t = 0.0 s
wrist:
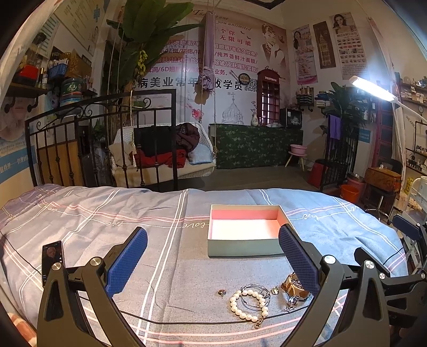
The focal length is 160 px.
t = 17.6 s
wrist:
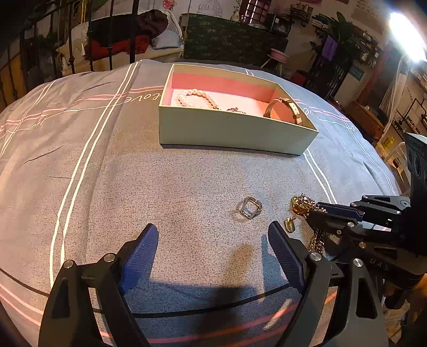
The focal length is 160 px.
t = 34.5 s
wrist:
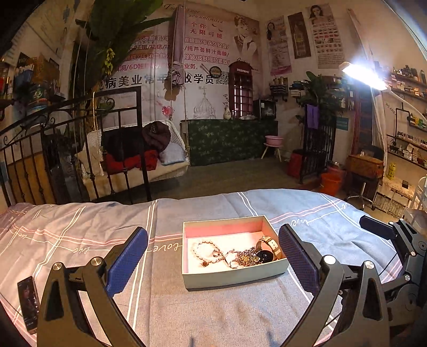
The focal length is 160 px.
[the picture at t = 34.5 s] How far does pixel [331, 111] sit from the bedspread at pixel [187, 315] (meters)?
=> around 2.83 m
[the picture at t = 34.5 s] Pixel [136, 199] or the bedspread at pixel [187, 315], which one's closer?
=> the bedspread at pixel [187, 315]
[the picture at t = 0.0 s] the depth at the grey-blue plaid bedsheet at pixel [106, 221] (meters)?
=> around 0.43 m
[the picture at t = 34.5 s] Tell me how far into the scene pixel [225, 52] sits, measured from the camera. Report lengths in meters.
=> around 2.57 m
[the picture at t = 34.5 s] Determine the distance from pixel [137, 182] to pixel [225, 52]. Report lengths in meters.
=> around 2.99 m
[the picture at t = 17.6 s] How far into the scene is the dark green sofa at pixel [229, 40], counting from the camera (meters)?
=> around 1.79 m
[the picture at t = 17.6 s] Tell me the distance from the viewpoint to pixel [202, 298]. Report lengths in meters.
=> around 0.09 m
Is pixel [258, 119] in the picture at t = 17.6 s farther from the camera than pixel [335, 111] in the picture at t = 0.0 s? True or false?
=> false
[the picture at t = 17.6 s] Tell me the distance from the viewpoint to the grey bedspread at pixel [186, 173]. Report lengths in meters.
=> around 0.16 m
